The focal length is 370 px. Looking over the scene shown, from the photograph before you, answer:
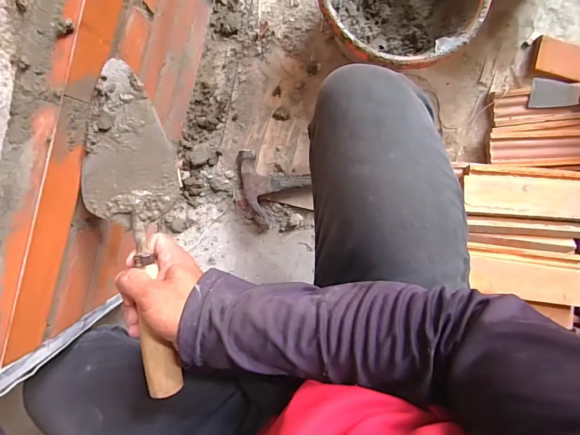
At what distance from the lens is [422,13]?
57.0cm

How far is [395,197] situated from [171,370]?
0.892 feet

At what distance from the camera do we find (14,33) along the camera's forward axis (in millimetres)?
289

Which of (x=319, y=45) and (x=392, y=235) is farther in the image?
(x=319, y=45)

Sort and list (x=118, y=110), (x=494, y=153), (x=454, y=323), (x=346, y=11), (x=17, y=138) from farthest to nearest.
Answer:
(x=494, y=153) → (x=346, y=11) → (x=118, y=110) → (x=17, y=138) → (x=454, y=323)

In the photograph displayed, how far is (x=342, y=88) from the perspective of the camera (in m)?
0.382

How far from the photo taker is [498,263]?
22.12 inches

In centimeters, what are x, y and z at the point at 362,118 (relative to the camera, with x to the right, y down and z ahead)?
(7.4, -9.9, 36.5)

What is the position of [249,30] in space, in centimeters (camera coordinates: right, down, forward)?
(-6.8, -32.2, 63.6)

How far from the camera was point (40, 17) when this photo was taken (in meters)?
0.299

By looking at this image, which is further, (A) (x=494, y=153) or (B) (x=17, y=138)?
(A) (x=494, y=153)

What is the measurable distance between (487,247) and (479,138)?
0.208 metres

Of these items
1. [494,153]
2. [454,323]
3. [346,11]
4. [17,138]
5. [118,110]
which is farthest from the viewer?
[494,153]

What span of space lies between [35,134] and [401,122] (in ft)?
1.054

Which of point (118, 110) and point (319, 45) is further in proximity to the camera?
point (319, 45)

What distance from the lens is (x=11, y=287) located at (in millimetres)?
314

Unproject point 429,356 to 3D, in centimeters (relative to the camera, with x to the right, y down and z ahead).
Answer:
(10.9, 10.8, 27.9)

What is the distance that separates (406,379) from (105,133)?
1.144 ft

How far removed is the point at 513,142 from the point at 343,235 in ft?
1.482

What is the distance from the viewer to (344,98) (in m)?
0.378

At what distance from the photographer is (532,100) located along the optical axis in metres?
0.639

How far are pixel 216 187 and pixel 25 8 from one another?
0.384 meters

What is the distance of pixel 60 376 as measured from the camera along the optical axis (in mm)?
454
